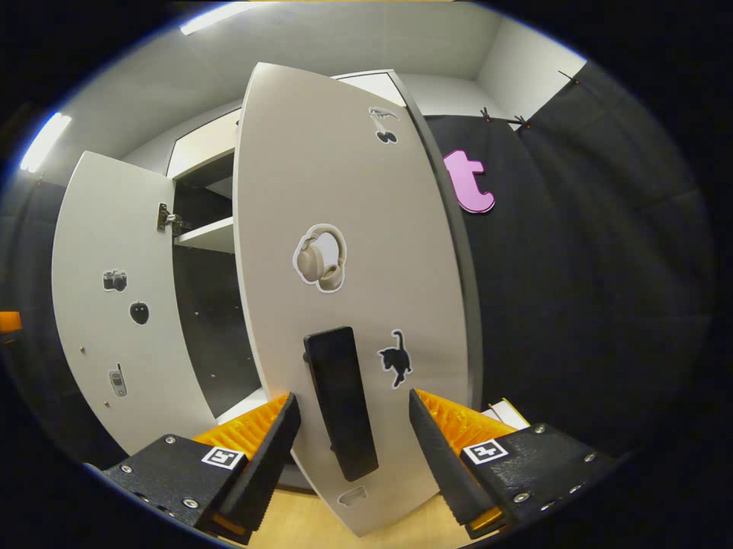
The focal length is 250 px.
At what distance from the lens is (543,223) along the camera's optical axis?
63.9 cm

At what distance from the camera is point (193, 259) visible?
439 millimetres

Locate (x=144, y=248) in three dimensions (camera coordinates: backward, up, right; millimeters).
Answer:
(-294, 56, -391)

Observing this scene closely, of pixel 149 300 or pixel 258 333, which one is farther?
pixel 149 300

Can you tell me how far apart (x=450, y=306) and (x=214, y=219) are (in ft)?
1.92

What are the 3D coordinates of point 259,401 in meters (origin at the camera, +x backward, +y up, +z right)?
(-0.479, -0.355, -0.256)

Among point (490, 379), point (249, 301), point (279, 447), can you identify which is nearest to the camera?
point (279, 447)

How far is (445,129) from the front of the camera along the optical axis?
69.6cm

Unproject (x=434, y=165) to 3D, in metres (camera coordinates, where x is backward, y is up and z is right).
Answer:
(-0.284, 0.164, 0.092)

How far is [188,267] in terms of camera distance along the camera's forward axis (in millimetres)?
420

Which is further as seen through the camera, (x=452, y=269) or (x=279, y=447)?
(x=452, y=269)

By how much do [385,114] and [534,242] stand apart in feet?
2.13

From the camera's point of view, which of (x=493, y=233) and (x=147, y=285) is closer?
(x=147, y=285)

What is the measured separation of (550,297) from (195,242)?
984 mm

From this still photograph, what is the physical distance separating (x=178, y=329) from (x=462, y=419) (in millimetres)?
486

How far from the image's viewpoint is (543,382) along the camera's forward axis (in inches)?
22.68

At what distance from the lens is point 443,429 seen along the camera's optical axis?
0.294 feet

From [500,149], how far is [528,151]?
0.475 ft

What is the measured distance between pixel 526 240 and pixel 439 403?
727 millimetres

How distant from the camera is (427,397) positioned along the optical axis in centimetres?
12.8

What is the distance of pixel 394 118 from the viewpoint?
0.844 ft

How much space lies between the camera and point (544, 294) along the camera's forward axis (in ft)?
2.02

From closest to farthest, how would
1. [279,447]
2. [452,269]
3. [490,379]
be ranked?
[279,447], [452,269], [490,379]
